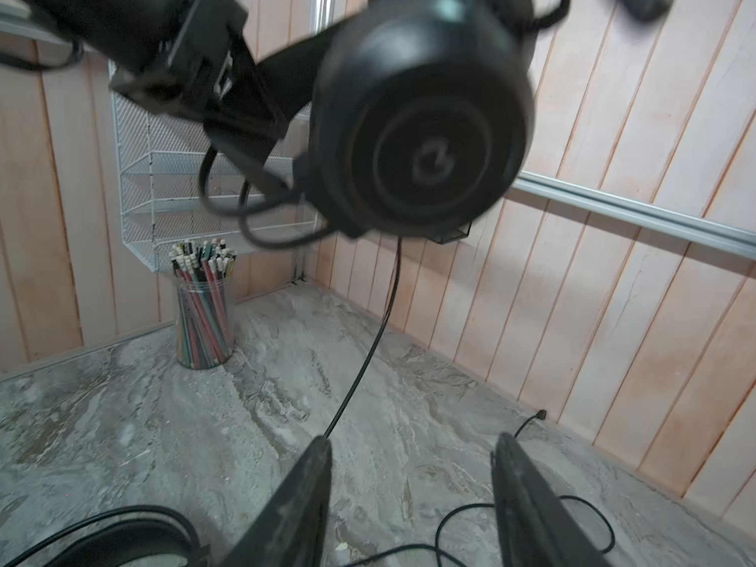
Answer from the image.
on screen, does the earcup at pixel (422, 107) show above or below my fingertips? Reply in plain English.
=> In the picture, the earcup at pixel (422, 107) is above the fingertips.
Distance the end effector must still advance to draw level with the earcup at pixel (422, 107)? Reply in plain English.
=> The axial distance from the jaws to the earcup at pixel (422, 107) is 7.9 cm.
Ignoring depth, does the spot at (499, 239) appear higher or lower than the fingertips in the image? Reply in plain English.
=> The spot at (499, 239) is higher in the image.
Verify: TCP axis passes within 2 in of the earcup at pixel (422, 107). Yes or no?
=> No
